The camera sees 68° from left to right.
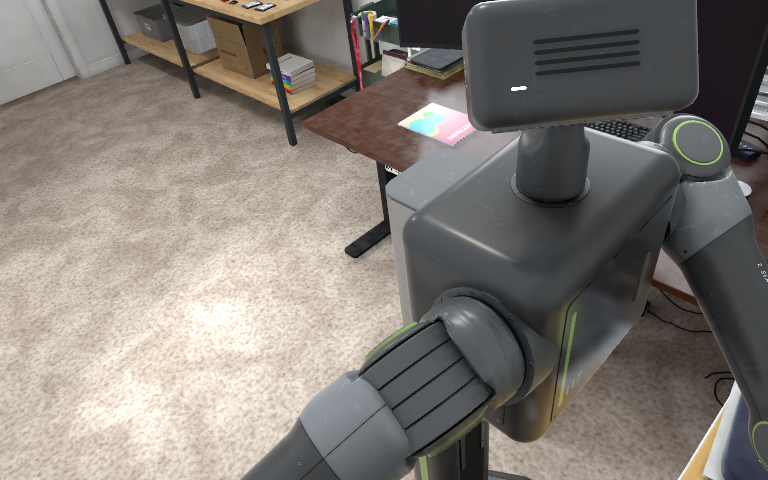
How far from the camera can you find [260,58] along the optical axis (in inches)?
150.24

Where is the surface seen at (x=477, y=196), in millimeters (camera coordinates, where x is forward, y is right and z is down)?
(603, 99, -46)

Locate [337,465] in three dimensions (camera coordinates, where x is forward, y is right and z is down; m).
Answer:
(0.496, -0.040, 0.196)

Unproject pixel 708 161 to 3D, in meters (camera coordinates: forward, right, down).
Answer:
(0.687, 0.390, -0.094)

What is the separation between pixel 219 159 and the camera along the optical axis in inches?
138.90

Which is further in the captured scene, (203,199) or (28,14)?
(28,14)

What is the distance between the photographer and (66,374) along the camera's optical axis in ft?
7.68

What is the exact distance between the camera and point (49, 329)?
2.55m

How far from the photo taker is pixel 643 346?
2139mm

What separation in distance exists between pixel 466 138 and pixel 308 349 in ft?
3.40

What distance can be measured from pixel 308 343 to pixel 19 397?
45.84 inches

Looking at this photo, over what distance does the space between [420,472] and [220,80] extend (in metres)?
3.38

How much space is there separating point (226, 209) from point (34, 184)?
4.556 feet

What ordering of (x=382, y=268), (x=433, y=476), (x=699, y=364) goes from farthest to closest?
(x=382, y=268), (x=699, y=364), (x=433, y=476)

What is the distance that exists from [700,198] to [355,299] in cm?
190.5

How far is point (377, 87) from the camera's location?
242.8cm

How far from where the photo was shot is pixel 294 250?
2.79 m

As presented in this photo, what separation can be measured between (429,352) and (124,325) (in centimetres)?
235.9

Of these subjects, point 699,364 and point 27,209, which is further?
point 27,209

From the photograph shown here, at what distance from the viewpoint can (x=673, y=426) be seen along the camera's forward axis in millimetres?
1886

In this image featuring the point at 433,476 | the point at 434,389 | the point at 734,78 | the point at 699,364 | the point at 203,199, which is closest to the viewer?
the point at 434,389

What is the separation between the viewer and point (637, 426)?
74.78 inches

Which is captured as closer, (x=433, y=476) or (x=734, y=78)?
(x=433, y=476)
